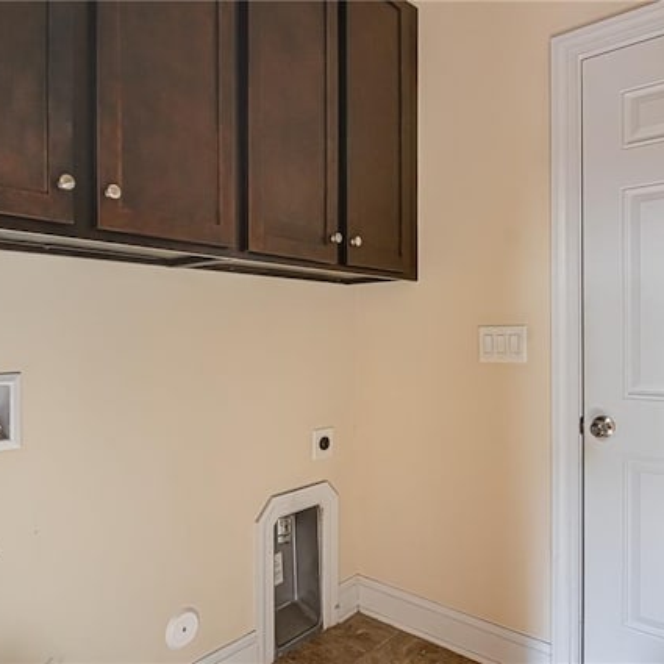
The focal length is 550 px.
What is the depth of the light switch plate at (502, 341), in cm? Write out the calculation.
Edge pixels: (478, 344), (526, 344)
True size ≈ 16.1 cm
Size in the image = 526 - 478 = 48 px
Distance from the camera = focal length × true size / size in the image = 550 × 16.1 / 48 = 184.5 cm
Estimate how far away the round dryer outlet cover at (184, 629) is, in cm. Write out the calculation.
Edge pixels: (182, 610), (182, 647)
True size ≈ 10.9 cm
Size in the image = 647 - 610 = 37 px
Distance from the camera = focal length × true size / size in the image = 550 × 10.9 / 37 = 162.0 cm
